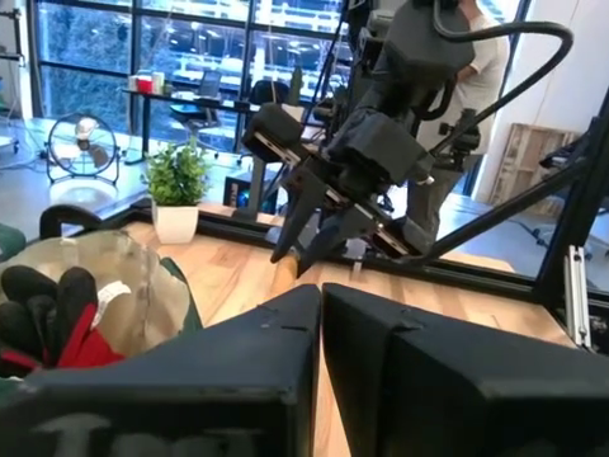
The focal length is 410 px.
When the spot at 19,105 and the spot at 377,415 are compared by camera distance, the farther is the spot at 19,105.
Of the spot at 543,103 and the spot at 147,283, nearest the camera position is the spot at 147,283.
The spot at 508,133 appears at a camera distance of 3.91 m.
The spot at 513,182 has a depth from the camera of 4.01 m.
The distance from the camera to the spot at 377,239 comes out to 0.38 m.
The estimated distance from the spot at 147,283 to the spot at 508,133 is 4.21 m.
The distance separating the spot at 543,103 and the spot at 377,415 is roughly 4.44 m.
